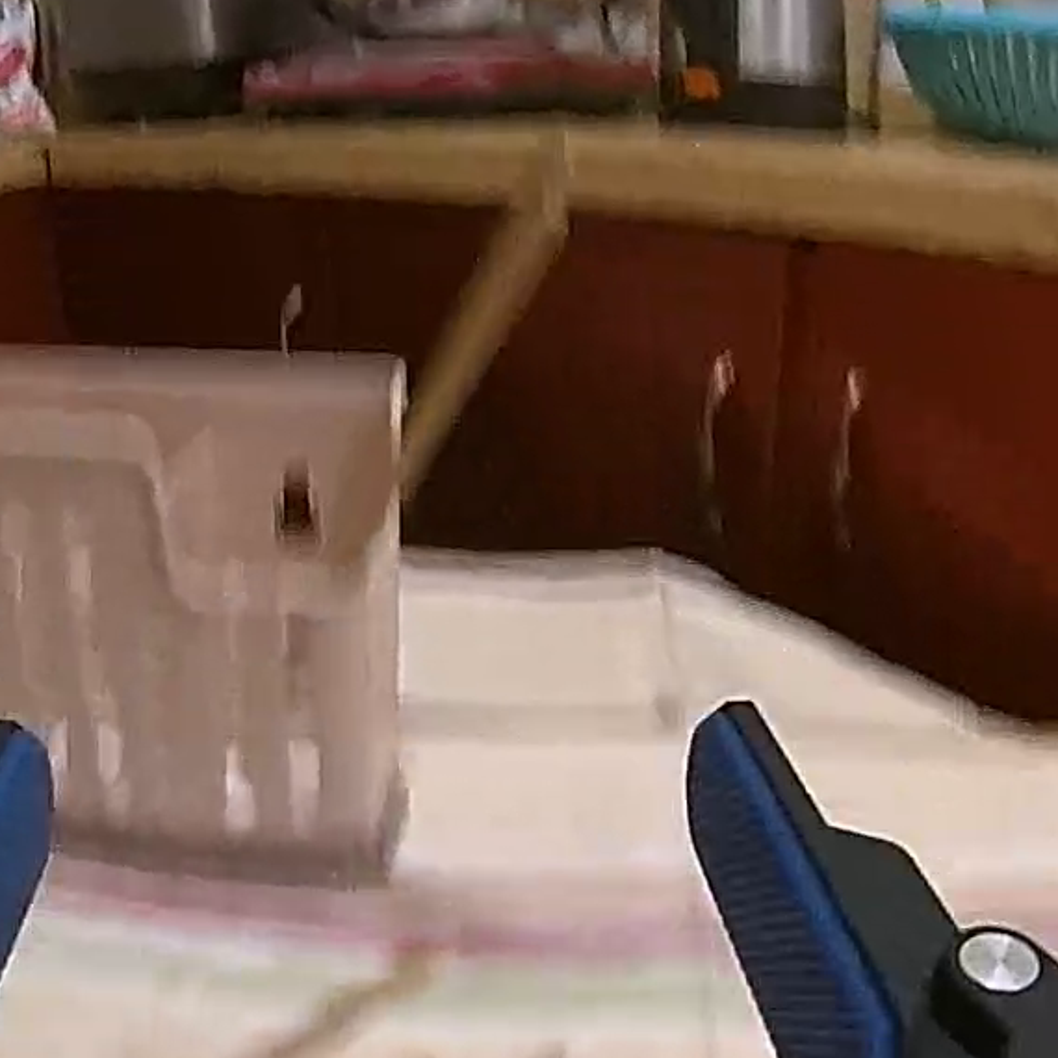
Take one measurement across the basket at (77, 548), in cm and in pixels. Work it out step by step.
True span ≈ 15.9 cm
Opposite edges: (92, 349), (92, 851)
Span in the image = 851 - 349 = 502 px
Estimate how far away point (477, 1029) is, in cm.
27.3
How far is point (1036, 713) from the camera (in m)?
0.566
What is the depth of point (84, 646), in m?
0.310
